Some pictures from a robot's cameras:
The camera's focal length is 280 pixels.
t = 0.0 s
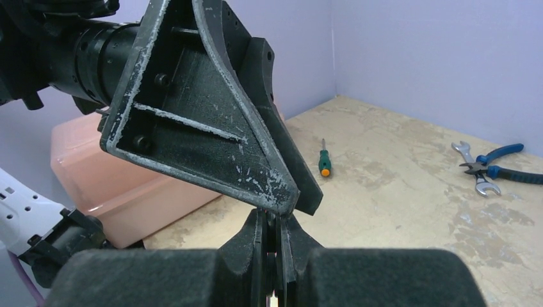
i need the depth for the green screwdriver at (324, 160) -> about 61.2cm
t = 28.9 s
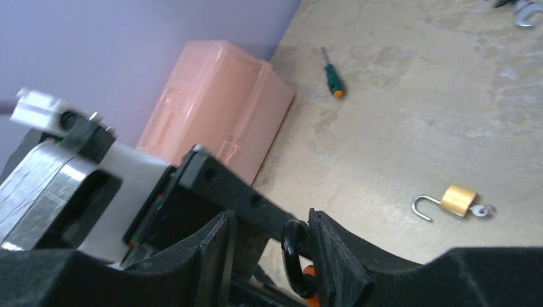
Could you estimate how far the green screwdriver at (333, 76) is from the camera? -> about 55.4cm
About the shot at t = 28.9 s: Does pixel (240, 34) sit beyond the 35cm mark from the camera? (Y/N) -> Y
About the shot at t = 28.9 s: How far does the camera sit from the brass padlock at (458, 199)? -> about 34.9cm
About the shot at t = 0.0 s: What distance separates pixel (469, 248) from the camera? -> about 40.4cm
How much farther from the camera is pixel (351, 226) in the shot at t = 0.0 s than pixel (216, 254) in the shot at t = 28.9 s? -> 37.6cm
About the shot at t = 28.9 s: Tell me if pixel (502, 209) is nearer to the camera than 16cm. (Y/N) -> N
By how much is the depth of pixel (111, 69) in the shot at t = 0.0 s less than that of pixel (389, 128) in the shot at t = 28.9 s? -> 30.5cm
